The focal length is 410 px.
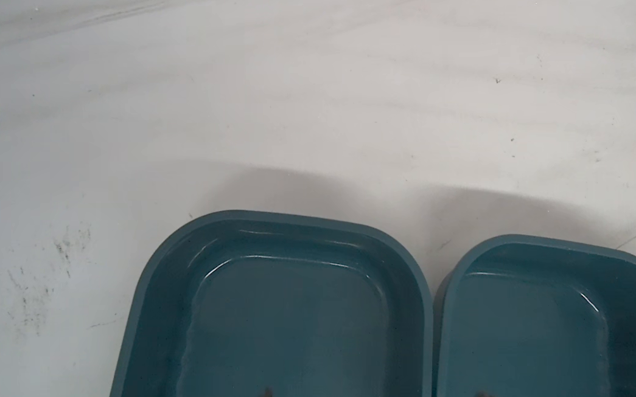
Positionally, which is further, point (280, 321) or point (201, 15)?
point (201, 15)

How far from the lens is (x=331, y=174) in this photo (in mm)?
320

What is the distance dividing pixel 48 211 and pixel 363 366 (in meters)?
0.24

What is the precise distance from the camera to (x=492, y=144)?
327 mm

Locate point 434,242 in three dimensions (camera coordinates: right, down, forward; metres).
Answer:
(0.092, 0.031, 0.309)

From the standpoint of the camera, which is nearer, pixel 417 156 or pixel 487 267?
pixel 487 267

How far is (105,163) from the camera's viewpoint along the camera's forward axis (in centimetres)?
31.8

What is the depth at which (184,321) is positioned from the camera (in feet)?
0.94

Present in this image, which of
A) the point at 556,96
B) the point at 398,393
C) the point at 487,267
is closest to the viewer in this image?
the point at 398,393

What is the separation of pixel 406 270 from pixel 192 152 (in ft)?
0.59

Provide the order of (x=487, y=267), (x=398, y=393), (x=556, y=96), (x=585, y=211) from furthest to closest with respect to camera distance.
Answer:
1. (x=556, y=96)
2. (x=585, y=211)
3. (x=487, y=267)
4. (x=398, y=393)

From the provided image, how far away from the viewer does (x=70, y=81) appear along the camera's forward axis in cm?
33.1

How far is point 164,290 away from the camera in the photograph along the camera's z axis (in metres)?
0.26

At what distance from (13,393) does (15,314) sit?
0.146 feet

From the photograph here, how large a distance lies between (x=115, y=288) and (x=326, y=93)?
199 millimetres

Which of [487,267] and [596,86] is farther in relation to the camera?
[596,86]

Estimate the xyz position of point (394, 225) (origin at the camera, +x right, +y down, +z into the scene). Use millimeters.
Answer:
(61, 19, 312)

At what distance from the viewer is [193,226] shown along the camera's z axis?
0.24 metres

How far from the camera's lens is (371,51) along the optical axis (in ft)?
1.13

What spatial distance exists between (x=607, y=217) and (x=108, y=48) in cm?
42.2

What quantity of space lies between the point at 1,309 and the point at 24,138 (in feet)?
0.36

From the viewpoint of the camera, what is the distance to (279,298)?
0.973 ft

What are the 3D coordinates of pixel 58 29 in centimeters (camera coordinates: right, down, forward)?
(-19.3, -12.1, 34.0)
